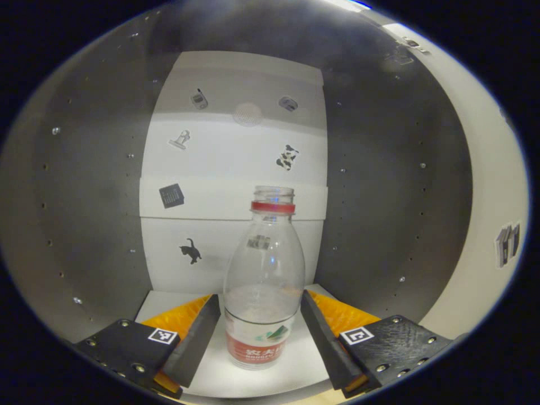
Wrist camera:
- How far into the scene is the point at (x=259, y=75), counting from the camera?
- About 31.7 cm from the camera.
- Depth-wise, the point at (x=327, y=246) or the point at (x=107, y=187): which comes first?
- The point at (x=107, y=187) is the nearer one.
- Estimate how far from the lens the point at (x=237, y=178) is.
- About 31.5 cm.
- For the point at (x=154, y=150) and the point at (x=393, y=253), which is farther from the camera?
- I think the point at (x=154, y=150).
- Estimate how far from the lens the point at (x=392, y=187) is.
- 21.3 cm, roughly.
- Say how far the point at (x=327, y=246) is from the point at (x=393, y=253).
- Best guess: 16.9 cm.
